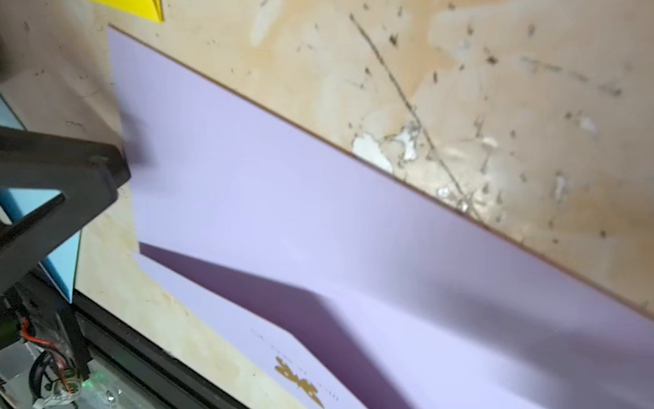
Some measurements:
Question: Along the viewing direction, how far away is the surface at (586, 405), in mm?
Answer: Approx. 93 mm

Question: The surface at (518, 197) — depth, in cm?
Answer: Approx. 9.0 cm

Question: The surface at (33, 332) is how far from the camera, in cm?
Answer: Approx. 37.9 cm

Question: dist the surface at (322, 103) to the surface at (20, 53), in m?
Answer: Approx. 0.186 m

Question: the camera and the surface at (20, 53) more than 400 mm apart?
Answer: No

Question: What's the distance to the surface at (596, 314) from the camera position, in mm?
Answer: Approx. 85 mm

